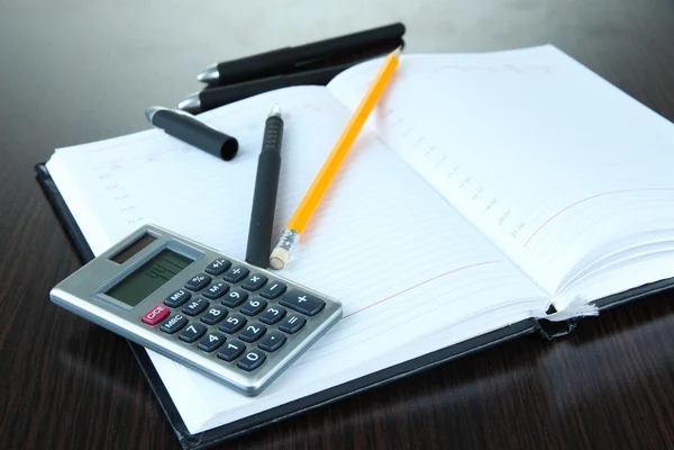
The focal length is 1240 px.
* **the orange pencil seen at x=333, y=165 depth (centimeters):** 66.0
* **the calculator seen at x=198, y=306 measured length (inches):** 4.5
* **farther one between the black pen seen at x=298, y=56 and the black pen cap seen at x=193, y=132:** black pen
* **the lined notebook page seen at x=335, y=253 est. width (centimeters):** 16.0
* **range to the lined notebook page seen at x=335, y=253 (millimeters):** 603
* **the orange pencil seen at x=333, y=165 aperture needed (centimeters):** 0.7
